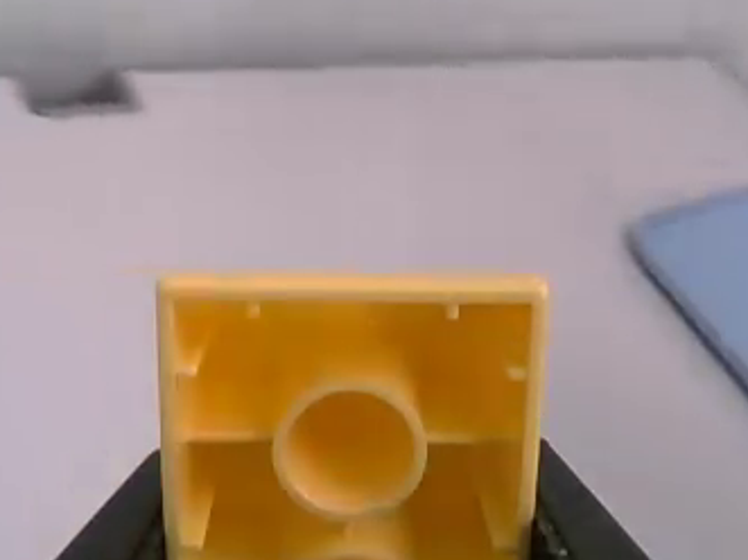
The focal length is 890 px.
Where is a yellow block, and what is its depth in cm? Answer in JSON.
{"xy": [351, 495], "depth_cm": 7.6}
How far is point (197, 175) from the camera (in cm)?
47.9
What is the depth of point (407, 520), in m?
0.08
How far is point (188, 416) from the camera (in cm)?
7.6
